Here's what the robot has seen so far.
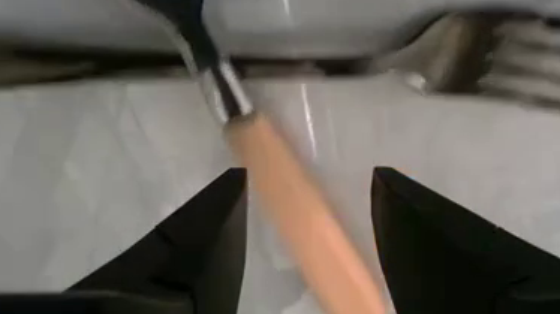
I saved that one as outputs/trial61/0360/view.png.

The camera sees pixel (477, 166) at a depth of 15.4 centimetres.
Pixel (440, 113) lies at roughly 13.8 centimetres from the camera.
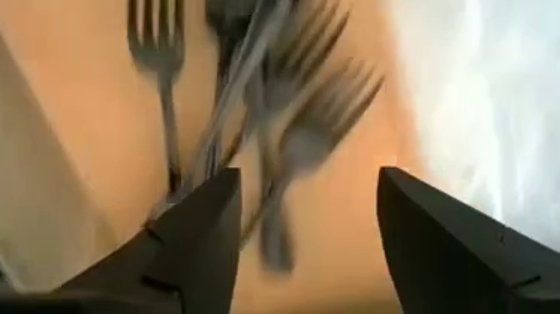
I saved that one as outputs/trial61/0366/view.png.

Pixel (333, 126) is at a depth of 23.8 centimetres.
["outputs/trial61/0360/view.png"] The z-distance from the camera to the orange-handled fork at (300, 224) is 15.2 centimetres.
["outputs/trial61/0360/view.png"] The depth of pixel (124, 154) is 13.2 centimetres.
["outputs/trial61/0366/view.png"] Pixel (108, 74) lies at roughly 23.8 centimetres from the camera.
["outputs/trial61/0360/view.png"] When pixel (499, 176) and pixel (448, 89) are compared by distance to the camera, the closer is pixel (448, 89).
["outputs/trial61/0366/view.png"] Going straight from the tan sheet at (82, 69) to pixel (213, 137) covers 7.3 centimetres.
